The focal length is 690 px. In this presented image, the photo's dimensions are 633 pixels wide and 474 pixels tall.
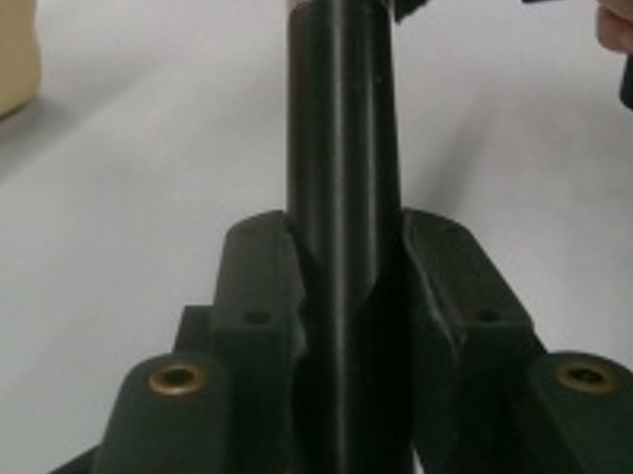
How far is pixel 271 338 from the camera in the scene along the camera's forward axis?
7.1cm

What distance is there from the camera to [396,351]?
8.6cm

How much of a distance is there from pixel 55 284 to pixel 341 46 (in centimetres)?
16.1

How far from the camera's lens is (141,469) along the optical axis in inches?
2.24

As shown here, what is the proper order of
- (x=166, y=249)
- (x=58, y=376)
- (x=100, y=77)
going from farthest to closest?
(x=100, y=77) → (x=166, y=249) → (x=58, y=376)

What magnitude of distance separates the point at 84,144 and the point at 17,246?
64 millimetres

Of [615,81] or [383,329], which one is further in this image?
[615,81]

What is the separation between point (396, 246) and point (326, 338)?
0.015m

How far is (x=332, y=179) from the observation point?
0.286ft

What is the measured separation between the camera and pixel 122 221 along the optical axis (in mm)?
248

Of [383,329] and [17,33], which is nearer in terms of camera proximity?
[383,329]

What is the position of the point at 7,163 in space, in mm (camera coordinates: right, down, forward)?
(-120, -28, 261)

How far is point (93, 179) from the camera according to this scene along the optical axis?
26.2cm

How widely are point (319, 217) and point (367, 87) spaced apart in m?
0.018

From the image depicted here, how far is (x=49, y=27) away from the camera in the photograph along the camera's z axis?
0.346 metres

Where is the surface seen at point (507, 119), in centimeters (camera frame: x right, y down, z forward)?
(9.6, -6.0, 35.3)

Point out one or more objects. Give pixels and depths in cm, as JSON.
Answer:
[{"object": "handle", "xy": [341, 259], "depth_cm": 8.7}]

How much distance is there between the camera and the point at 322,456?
8.2cm
